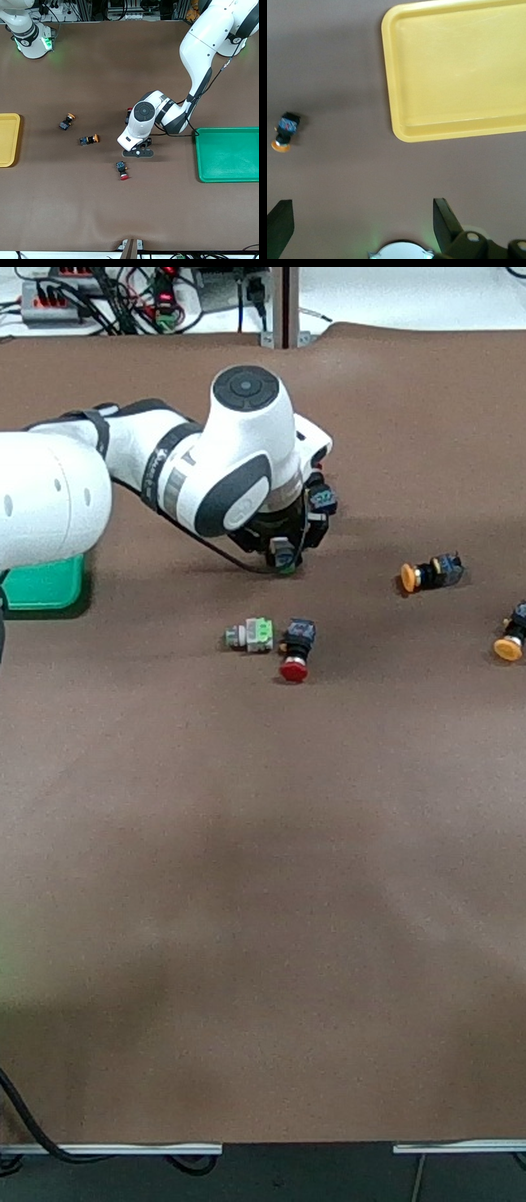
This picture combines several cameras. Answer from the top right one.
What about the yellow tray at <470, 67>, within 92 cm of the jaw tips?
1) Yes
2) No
1
